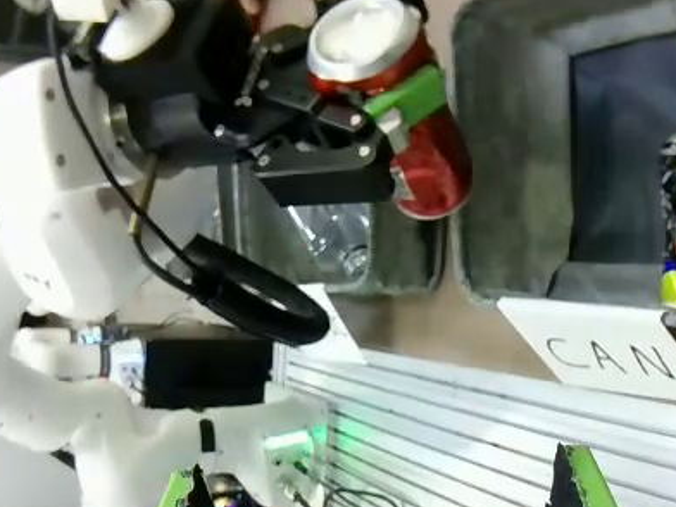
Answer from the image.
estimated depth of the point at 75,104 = 29 cm
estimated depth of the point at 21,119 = 29 cm
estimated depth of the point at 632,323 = 31 cm
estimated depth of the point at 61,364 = 191 cm
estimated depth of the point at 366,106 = 27 cm
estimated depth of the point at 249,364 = 212 cm
